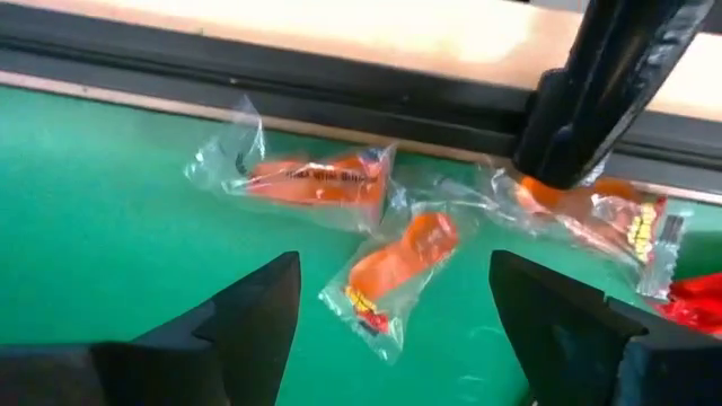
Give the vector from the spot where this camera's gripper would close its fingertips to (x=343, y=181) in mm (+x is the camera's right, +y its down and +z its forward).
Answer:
(-18, -26, 14)

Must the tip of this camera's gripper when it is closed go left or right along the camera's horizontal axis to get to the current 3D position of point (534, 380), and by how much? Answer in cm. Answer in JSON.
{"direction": "right", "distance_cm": 2.9}

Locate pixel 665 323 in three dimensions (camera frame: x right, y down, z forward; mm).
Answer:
(53, 21, 64)

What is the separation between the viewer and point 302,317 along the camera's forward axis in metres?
0.15

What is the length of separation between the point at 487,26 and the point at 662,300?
0.11 metres

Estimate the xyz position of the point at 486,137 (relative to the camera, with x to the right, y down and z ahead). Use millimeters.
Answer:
(36, -20, 112)

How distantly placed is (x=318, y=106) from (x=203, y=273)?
0.288ft

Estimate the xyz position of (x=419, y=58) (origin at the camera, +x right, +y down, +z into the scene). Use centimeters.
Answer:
(1.6, -4.4, 11.0)

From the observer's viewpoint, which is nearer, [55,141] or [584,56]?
[584,56]

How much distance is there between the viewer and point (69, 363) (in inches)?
1.39

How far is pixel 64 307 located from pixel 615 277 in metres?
0.23

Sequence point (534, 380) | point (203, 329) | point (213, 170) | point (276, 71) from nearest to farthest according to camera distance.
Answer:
1. point (203, 329)
2. point (534, 380)
3. point (276, 71)
4. point (213, 170)

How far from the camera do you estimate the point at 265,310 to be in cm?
7.7

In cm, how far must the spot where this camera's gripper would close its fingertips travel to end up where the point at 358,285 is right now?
3.4

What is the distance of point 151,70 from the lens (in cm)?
11.8

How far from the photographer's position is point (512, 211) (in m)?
0.13

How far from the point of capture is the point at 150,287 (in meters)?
0.15

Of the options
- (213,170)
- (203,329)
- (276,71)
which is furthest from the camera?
(213,170)

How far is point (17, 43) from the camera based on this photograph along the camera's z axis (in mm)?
119

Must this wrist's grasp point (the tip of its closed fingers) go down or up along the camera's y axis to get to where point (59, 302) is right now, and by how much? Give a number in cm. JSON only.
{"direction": "down", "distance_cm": 2.5}

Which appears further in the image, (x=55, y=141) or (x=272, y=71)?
(x=55, y=141)

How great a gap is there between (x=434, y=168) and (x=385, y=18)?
0.05 metres

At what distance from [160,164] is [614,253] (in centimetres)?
16.8

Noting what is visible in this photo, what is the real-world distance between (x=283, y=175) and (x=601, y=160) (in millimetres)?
98

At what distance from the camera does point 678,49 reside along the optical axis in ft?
0.26

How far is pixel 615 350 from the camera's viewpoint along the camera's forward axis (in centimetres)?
6.1

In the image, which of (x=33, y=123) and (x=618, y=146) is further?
(x=33, y=123)
